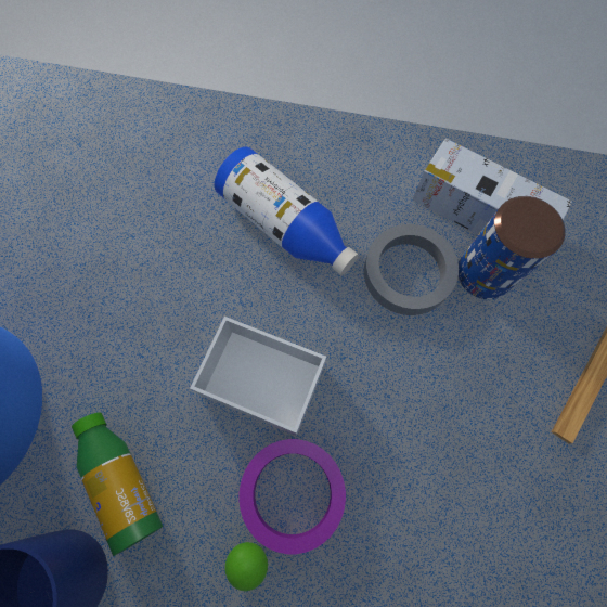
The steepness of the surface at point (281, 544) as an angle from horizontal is 0 degrees.
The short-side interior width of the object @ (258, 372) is 2.9 in.
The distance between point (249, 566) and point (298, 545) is 1.9 in.
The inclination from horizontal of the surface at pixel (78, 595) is 89 degrees.
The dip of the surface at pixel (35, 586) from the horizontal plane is 0 degrees.
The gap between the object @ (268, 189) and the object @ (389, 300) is 0.4 in.
